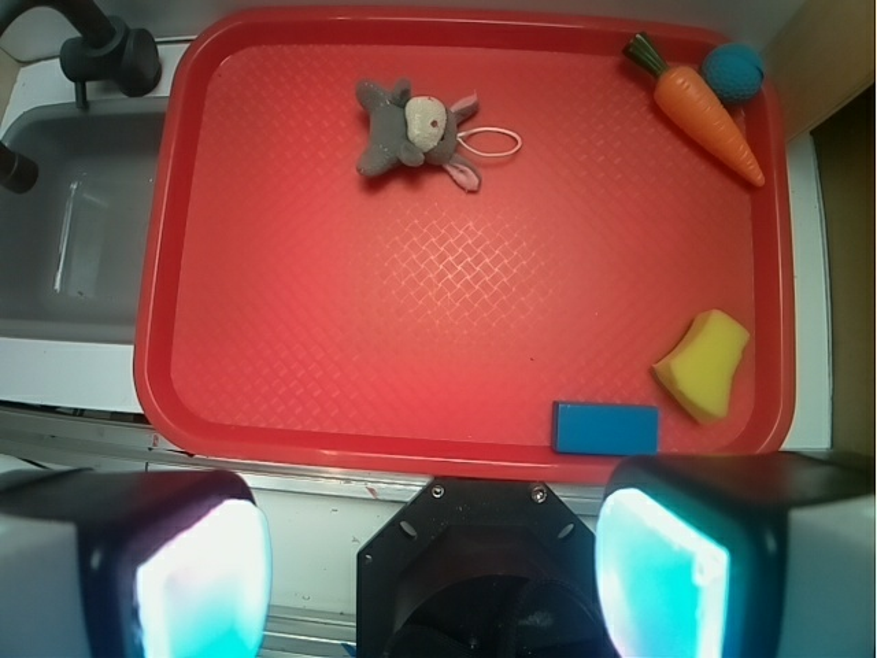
Sweeping upward from the bottom border of the picture, would the blue crocheted ball at [735, 71] be reached before the blue block at [603, 427]?
Answer:
no
Which word wrongly describes where the carrot at [702, 107] is relative to the grey plush animal at [407, 129], right or left?
Answer:
left
If the grey sink at [77, 220] slid sideways at a constant speed, which way, left or right, would get it out of the photo later?
Answer:
right
